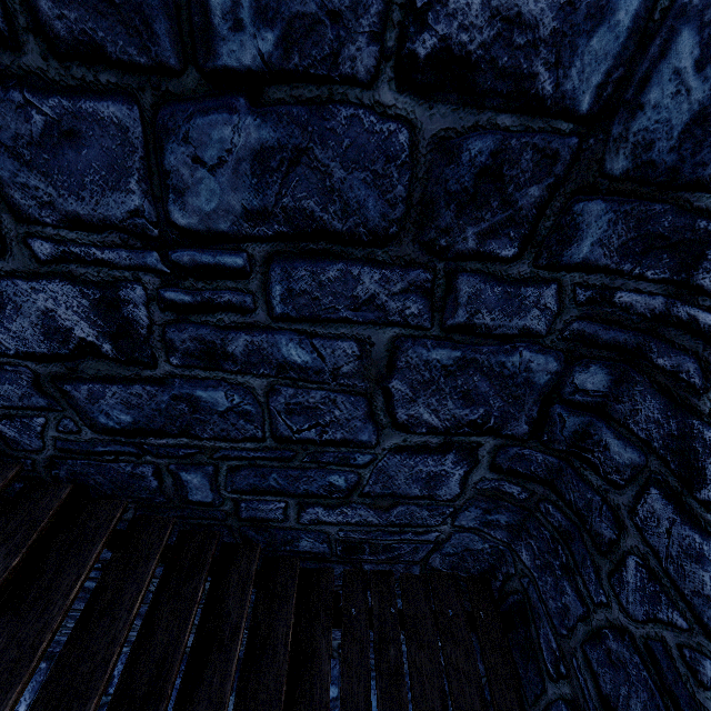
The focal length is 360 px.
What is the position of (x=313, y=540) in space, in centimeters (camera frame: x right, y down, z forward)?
(-40, 177, 341)

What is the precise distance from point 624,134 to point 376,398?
70.9 inches

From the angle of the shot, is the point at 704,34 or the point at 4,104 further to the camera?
the point at 4,104

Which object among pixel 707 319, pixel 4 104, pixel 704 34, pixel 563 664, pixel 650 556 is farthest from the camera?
pixel 563 664

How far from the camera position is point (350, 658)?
291cm

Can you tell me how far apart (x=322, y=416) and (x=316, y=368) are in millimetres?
414

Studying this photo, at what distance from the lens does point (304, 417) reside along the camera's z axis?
2461 mm

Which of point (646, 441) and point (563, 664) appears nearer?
point (646, 441)

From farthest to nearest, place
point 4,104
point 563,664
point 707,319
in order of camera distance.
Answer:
point 563,664 → point 707,319 → point 4,104

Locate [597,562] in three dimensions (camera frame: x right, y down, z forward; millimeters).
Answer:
(1604, 1375, 2359)

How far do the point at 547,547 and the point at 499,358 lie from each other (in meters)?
1.78

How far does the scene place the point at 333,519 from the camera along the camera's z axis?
3.20m

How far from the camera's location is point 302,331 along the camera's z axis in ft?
6.77

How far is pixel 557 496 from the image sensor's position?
106 inches

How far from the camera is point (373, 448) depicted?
265 cm

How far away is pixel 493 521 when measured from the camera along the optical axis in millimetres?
3174

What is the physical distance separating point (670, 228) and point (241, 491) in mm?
3251

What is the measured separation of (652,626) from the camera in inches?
76.4

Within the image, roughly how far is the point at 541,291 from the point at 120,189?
214 cm

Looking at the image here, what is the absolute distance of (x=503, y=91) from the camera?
1.42 metres

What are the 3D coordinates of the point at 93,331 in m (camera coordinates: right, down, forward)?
(-1.51, -0.14, 2.05)

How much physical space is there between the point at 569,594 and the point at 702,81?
10.1 ft

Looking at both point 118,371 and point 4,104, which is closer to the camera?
point 4,104
